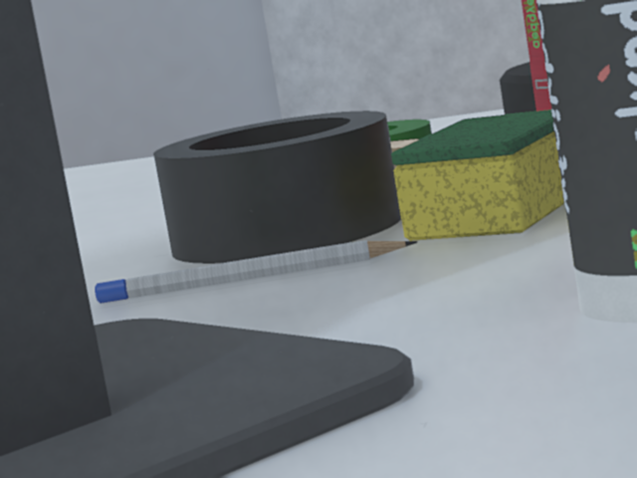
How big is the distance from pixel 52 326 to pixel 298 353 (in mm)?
85

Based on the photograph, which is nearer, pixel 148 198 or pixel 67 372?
pixel 67 372

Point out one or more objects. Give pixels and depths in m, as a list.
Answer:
- pencil [244,270]: 0.687 m

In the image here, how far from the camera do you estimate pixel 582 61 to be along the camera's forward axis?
1.683 ft

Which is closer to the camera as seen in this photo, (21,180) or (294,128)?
(21,180)

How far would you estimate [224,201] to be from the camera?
2.392 feet

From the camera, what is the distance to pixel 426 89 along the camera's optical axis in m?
4.699

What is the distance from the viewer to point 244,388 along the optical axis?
19.08 inches

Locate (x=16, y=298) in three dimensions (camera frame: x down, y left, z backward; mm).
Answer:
(16, 83, -459)

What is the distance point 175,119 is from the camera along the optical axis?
14.681ft

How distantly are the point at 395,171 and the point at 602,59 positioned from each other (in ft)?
0.689

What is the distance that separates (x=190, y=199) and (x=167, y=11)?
12.441ft

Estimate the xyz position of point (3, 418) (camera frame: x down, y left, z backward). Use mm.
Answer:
(49, 86, -457)

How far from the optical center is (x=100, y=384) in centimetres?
47.7

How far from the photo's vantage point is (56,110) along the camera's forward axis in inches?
159.08

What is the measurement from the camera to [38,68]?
0.461m

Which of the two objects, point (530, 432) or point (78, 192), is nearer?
point (530, 432)

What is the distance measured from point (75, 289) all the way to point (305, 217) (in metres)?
0.265
